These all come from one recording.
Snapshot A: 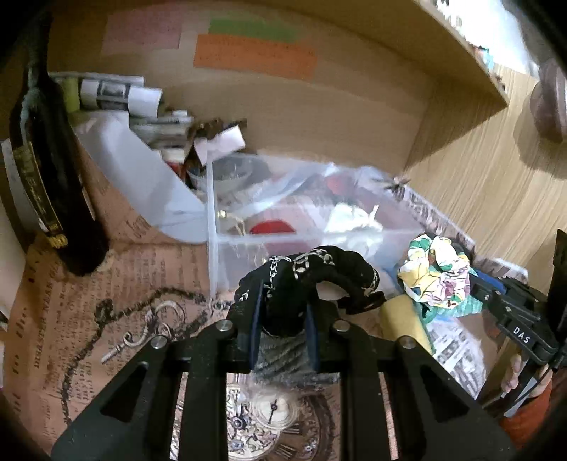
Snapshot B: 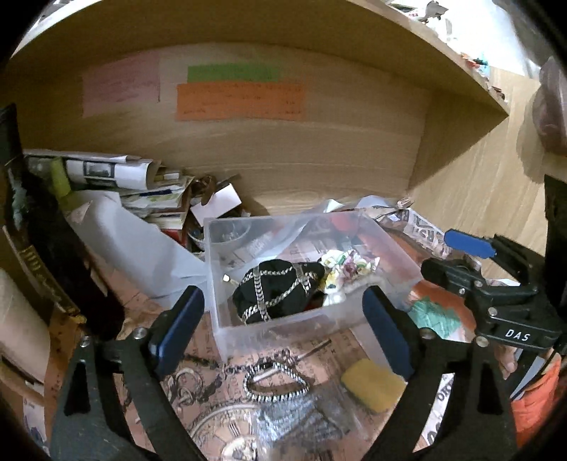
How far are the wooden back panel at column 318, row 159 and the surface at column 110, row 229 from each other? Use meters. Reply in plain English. From the wooden back panel at column 318, row 159 to the surface at column 110, row 229 it is 0.357 metres.
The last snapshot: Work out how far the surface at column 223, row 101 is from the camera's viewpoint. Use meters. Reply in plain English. The surface at column 223, row 101 lies at roughly 0.286 metres from the camera.
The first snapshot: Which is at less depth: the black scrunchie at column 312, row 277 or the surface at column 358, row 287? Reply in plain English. Of the black scrunchie at column 312, row 277 and the surface at column 358, row 287, the lower depth value goes to the black scrunchie at column 312, row 277.
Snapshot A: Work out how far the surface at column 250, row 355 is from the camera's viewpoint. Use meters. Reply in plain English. From where the picture was taken, the surface at column 250, row 355 is about 0.067 metres away.
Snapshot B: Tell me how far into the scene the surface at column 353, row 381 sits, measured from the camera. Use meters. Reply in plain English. The surface at column 353, row 381 lies at roughly 0.164 metres from the camera.
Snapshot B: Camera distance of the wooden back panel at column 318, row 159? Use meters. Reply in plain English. The depth of the wooden back panel at column 318, row 159 is 0.393 metres.
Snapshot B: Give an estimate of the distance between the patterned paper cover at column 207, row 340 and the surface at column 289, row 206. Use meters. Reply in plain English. The distance of the patterned paper cover at column 207, row 340 from the surface at column 289, row 206 is about 0.297 metres.
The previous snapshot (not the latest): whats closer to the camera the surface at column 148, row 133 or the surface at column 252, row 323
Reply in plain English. In the depth comparison of the surface at column 148, row 133 and the surface at column 252, row 323, the closer one is the surface at column 252, row 323.
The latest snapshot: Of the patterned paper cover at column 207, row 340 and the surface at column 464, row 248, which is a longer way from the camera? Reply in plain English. Comparing the patterned paper cover at column 207, row 340 with the surface at column 464, row 248, the object at greater depth is the patterned paper cover at column 207, row 340.
